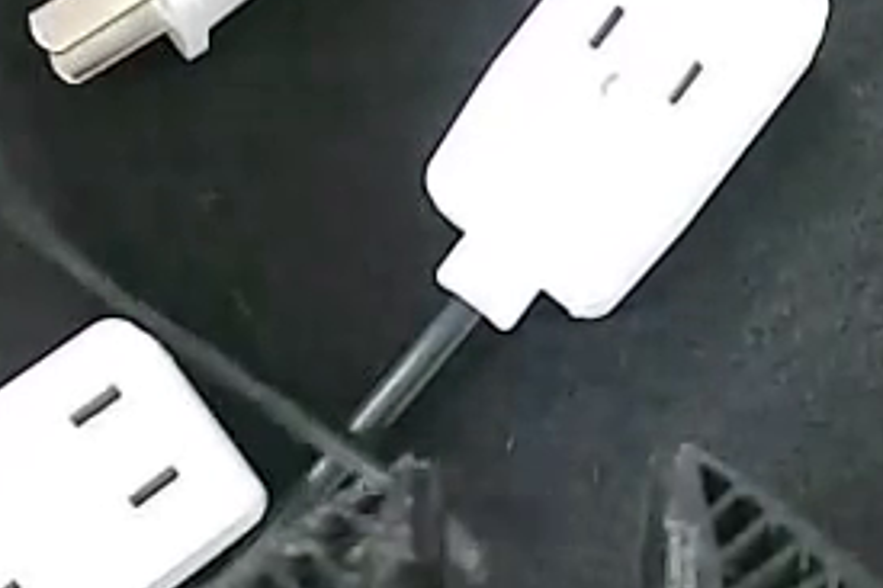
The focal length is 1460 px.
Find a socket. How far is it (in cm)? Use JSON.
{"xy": [630, 94], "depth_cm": 17.4}
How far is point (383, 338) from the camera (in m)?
0.190
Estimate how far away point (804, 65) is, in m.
0.195
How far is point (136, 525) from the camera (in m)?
0.168
